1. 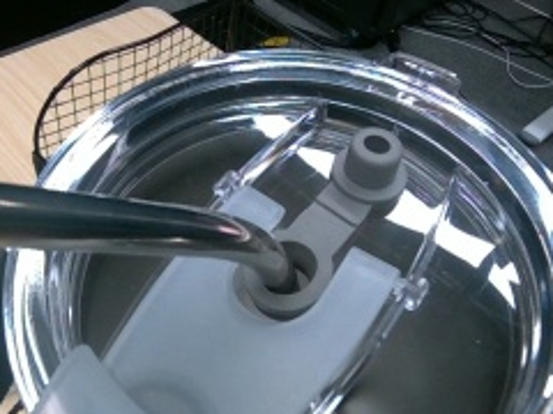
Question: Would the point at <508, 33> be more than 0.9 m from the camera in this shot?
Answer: yes

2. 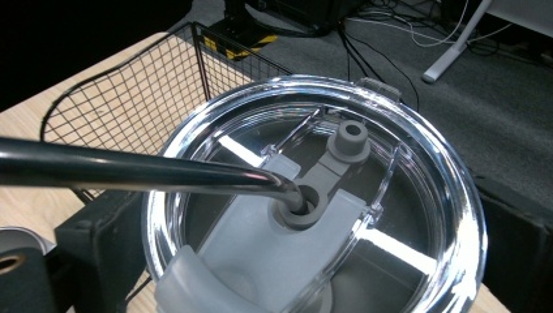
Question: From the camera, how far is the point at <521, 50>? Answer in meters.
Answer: 1.71 m

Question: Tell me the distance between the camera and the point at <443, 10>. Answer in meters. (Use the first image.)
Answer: 2.09 m

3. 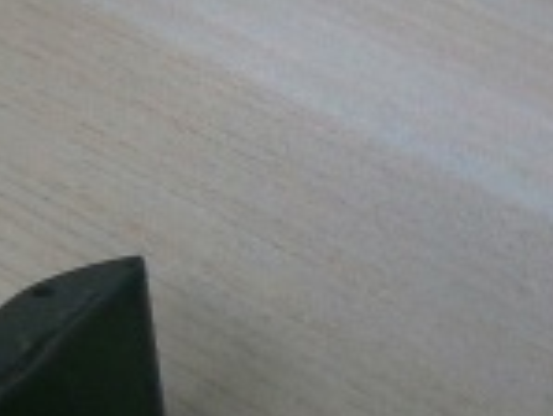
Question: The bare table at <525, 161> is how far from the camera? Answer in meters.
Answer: 0.11 m

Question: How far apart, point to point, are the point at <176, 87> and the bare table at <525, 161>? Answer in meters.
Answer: 0.05 m

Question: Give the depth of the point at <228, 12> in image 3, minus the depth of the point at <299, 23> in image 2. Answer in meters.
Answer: -1.53 m

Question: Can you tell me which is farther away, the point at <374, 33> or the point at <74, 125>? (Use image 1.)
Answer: the point at <374, 33>

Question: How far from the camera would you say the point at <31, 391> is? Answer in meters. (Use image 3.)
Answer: 0.07 m

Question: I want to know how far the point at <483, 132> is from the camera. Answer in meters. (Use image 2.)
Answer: 1.31 m

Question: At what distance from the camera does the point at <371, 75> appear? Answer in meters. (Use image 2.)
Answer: 1.49 m

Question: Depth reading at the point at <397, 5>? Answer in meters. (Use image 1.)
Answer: 1.75 m

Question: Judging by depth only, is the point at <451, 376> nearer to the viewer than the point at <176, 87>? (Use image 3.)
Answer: yes

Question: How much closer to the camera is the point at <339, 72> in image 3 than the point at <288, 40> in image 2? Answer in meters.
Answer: 1.49 m

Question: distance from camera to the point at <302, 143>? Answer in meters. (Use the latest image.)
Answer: 0.12 m

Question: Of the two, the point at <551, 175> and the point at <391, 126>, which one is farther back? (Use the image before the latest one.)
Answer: the point at <551, 175>

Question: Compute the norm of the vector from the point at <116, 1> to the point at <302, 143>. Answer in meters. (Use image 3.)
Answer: 0.04 m

